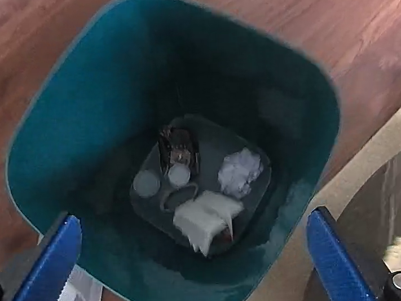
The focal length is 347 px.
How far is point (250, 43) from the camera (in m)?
0.28
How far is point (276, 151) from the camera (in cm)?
45.4
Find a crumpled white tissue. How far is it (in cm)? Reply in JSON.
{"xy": [240, 170], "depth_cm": 47.7}
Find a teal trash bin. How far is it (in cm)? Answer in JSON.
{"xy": [58, 134], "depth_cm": 31.3}
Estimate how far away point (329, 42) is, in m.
0.56
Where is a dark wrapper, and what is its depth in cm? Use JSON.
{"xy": [177, 148], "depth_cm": 49.9}
